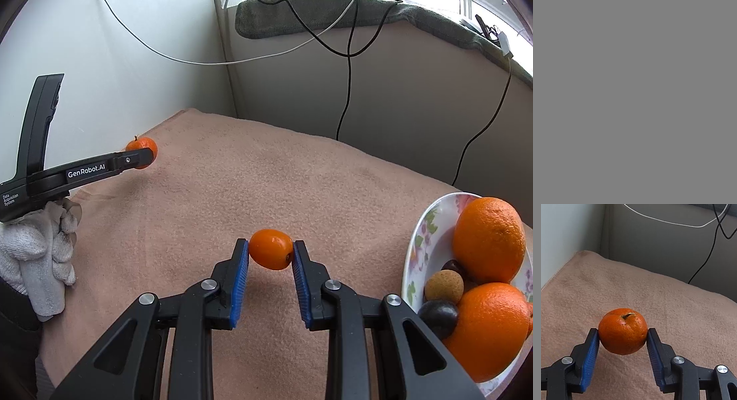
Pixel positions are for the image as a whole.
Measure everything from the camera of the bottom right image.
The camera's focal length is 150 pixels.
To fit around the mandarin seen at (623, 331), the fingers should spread 3.8cm.
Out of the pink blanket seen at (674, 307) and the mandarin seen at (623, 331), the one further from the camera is the pink blanket.
